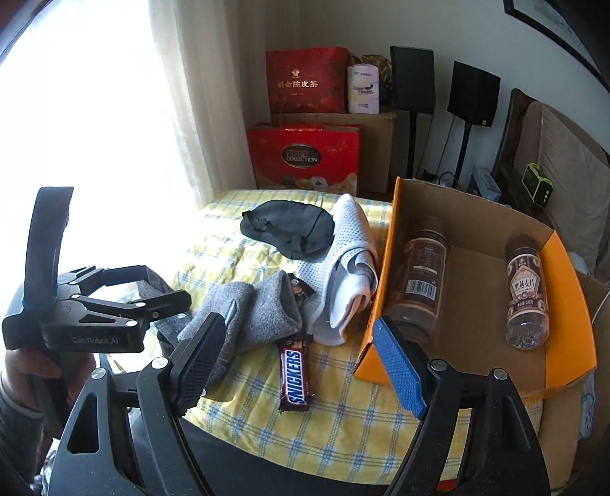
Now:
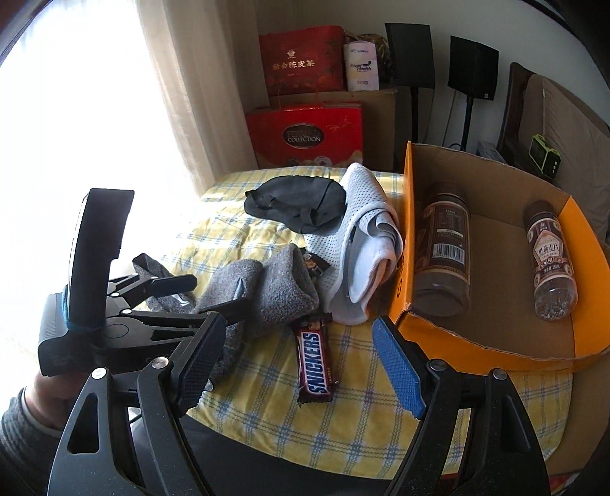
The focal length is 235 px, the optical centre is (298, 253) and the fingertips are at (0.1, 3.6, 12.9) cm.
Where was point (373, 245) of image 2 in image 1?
[352, 280]
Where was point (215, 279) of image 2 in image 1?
[211, 296]
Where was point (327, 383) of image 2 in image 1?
[305, 395]
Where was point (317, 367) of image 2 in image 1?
[297, 381]
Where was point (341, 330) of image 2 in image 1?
[321, 350]
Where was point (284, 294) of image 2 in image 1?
[271, 317]
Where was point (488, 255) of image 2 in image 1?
[465, 286]
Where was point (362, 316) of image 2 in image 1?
[339, 339]
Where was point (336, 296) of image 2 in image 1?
[318, 320]
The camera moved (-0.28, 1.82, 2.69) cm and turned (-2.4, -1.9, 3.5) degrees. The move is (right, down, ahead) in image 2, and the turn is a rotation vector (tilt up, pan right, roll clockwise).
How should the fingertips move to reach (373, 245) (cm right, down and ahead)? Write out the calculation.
Match in image 1: (352, 280)
Lens distortion: small
Corrected for the turn = (352, 280) rotated by (2.4, 1.9, -3.5) degrees = (361, 267)
Parallax in y = 267 - 245 = 22 px
Pixels from centre = 267 - 253 = 14 px
Depth = (focal length · move down - pixels from centre · move ahead) / parallax = (235 · 1.82 - 14 · 2.69) / 22 = (427.7 - 37.66) / 22 = 390.04 / 22 = 17.7 cm
Right of the camera ≈ 5.8 cm
Down from the camera ≈ -0.6 cm
From the fingertips = (right, down, depth) - fingertips = (5.8, -0.6, 17.7) - (0.1, 3.6, 12.9) = (5.7, -4.2, 4.8) cm
If I closed now, would that point be between the fingertips? no
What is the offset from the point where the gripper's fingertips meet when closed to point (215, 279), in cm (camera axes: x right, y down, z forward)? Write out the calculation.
Match in image 1: (211, 296)
Lens distortion: too large to triangulate
Depth by eye ≈ 24.3 cm
Right of the camera ≈ -9.0 cm
Down from the camera ≈ 2.8 cm
From the fingertips = (right, down, depth) - fingertips = (-9.0, 2.8, 24.3) - (0.1, 3.6, 12.9) = (-9.1, -0.8, 11.4) cm
If I closed now, would that point be between the fingertips? no
